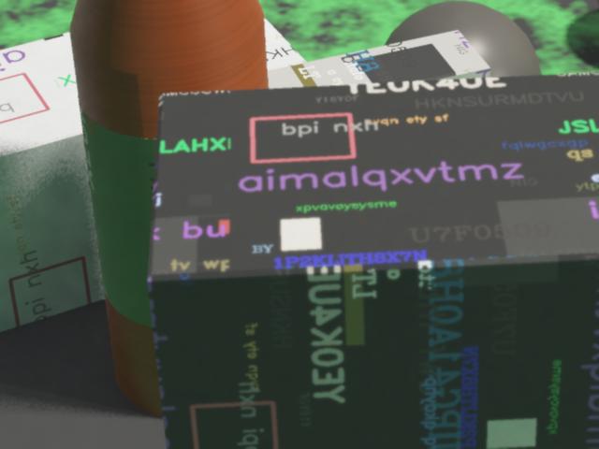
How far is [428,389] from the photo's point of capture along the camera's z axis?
1.055 ft

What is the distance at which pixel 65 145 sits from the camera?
620 mm

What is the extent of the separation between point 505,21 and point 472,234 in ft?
1.305

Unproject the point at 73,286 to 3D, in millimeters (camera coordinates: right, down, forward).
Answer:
(-82, 23, 655)

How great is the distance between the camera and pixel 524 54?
692 millimetres

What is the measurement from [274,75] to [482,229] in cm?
32.8

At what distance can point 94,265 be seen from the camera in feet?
2.144

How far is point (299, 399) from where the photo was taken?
32.2 centimetres

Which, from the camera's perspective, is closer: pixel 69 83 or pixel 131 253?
pixel 131 253

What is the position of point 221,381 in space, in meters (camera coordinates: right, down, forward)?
(-0.014, 0.028, 0.319)

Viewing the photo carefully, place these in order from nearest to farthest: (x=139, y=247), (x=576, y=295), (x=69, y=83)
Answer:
(x=576, y=295)
(x=139, y=247)
(x=69, y=83)

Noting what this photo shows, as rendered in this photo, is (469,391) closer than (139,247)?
Yes

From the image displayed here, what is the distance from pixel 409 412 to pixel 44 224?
0.331m

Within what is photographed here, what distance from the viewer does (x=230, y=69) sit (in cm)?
53.6

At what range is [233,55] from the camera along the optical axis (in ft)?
1.753

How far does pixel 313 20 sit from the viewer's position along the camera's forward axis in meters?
0.826

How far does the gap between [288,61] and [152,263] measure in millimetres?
351

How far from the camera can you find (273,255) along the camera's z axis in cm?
30.8

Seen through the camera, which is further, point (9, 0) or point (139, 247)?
point (9, 0)

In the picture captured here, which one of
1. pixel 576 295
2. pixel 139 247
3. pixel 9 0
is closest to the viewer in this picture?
pixel 576 295

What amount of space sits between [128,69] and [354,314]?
0.234m

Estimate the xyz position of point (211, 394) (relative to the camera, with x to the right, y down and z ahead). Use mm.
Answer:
(-16, 30, 321)
